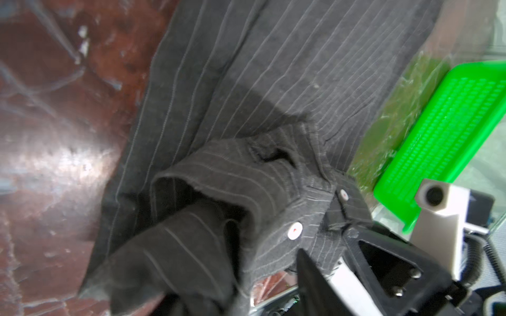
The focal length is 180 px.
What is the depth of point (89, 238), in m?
0.115
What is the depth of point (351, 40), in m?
0.130
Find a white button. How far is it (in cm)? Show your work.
Position in the image: (296, 228)
Opposite edges: (291, 239), (299, 222)
Apparent size = √((299 − 291)² + (239 − 222)²) = 19 px
True size ≈ 1.2 cm
Distance = focal length × true size ÷ apparent size = 180 × 1.2 ÷ 19 = 11.4 cm
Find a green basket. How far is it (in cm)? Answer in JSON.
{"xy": [448, 138], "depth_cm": 33.8}
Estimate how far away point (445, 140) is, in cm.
34.1
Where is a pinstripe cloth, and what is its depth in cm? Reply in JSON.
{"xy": [259, 66], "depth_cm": 10.6}
